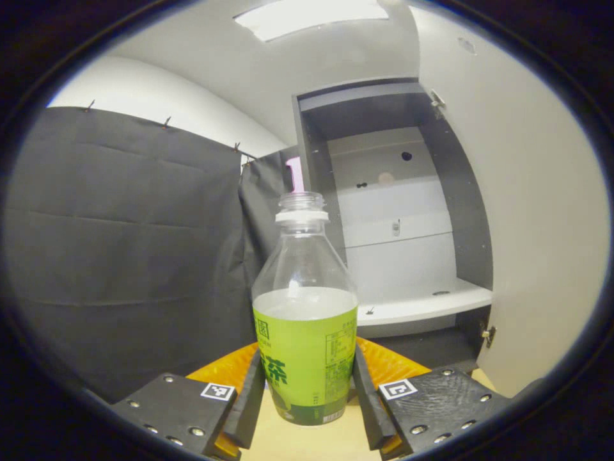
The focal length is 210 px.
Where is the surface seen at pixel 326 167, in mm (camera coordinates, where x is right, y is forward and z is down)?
(62, 607, -223)

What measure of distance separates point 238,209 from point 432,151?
1.108 m

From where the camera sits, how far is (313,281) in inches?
3.82

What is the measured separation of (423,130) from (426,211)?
1.108 ft

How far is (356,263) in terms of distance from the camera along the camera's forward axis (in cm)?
64.3

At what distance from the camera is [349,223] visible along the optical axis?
671 mm

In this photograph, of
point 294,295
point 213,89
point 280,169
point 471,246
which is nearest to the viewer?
point 294,295

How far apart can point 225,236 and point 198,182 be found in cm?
39.6

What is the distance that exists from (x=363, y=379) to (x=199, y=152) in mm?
1375

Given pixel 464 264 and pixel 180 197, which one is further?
pixel 180 197

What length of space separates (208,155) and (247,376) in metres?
1.372

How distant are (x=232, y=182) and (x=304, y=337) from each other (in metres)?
1.347

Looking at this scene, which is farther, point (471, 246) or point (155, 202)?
point (155, 202)

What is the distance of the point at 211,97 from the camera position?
1.607 metres

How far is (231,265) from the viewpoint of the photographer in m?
1.056

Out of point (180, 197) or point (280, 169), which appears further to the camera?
point (280, 169)

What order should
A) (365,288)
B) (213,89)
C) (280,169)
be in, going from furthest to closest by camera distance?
(213,89) > (280,169) > (365,288)

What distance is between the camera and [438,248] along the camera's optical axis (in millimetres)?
559

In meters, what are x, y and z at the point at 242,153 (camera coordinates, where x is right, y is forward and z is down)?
(-0.500, 1.430, -0.683)

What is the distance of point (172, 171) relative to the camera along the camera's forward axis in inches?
34.87

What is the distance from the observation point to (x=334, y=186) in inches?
26.34

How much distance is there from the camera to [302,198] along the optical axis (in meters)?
0.114

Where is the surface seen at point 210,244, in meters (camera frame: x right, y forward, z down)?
(-0.515, 1.005, 0.086)
